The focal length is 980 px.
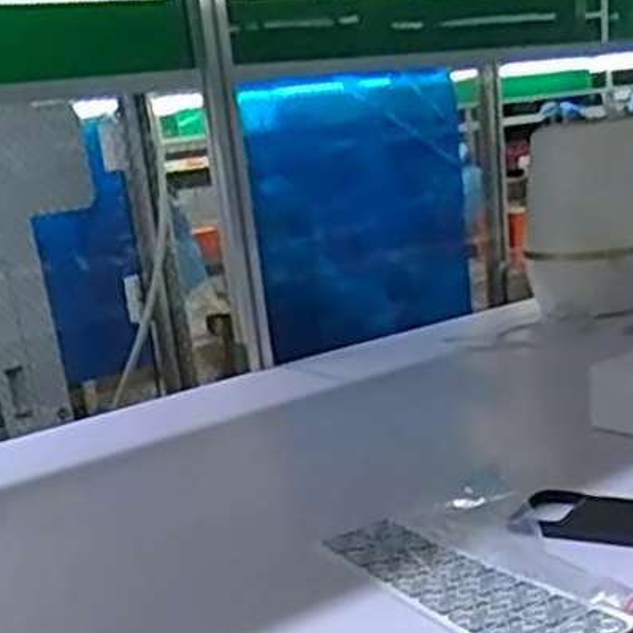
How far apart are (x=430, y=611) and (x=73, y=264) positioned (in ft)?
5.702

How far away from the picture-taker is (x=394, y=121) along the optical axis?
220.8cm

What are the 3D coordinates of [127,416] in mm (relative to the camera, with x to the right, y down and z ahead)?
(-256, 138, 1328)

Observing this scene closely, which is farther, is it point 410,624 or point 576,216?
point 576,216

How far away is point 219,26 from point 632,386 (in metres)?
0.791

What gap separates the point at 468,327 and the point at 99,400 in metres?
0.916

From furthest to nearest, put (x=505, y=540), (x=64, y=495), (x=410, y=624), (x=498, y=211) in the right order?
(x=498, y=211)
(x=64, y=495)
(x=505, y=540)
(x=410, y=624)

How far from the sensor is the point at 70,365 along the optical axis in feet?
7.559

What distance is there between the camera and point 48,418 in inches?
90.48

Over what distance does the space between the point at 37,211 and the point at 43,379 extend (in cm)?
37.5

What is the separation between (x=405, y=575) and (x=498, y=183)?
1.842m

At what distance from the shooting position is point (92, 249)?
2311 mm

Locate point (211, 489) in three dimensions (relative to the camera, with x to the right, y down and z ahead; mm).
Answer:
(-136, 225, 1253)

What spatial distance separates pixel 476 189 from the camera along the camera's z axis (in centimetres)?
243.4

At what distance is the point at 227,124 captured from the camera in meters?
1.518

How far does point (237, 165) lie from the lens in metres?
1.522

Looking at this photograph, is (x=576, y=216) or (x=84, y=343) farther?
(x=84, y=343)

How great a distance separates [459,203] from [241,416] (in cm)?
122.4

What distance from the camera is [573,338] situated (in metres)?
1.573

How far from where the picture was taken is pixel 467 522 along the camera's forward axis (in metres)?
0.827

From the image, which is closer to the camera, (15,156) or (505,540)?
(505,540)

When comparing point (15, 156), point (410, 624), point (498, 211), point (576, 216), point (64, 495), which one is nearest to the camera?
point (410, 624)

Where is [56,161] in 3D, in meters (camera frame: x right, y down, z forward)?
(-0.564, -0.325, 2.223)
